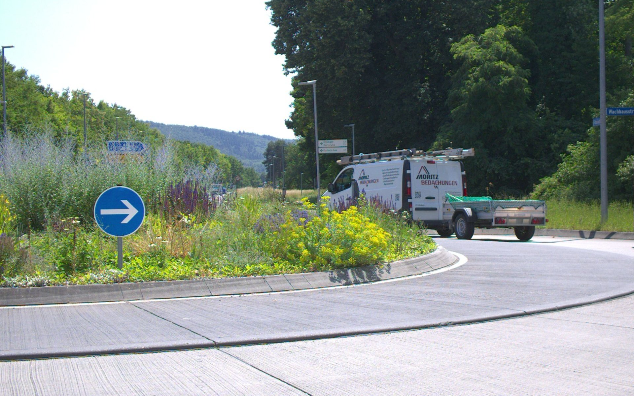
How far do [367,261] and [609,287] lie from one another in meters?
2.95

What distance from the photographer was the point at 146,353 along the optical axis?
8931mm

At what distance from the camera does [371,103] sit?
2475 inches

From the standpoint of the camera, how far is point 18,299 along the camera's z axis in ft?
38.2

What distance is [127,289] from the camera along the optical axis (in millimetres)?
12087

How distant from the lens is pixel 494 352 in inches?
361

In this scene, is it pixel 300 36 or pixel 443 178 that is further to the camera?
pixel 300 36

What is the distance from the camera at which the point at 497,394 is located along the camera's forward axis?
7.59 m

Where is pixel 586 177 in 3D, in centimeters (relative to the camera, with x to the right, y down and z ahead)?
(1028, -62, 4279)

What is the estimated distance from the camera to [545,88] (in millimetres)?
59200

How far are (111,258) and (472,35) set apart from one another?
4821 centimetres

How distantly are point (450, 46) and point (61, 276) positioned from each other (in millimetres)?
48745

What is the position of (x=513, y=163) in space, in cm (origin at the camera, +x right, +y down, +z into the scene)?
(900, -137, 5111)

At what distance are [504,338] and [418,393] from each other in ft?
8.02

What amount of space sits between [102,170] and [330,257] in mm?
4467

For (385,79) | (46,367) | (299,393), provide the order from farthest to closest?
1. (385,79)
2. (46,367)
3. (299,393)

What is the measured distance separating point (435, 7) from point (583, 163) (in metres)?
19.0

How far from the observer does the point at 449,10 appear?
59.3 m

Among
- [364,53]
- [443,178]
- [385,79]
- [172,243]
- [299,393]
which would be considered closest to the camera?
[299,393]

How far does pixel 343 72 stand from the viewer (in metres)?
58.5

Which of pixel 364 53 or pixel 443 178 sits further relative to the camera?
pixel 364 53

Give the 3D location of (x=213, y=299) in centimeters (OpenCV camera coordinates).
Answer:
(-109, 113, 1226)
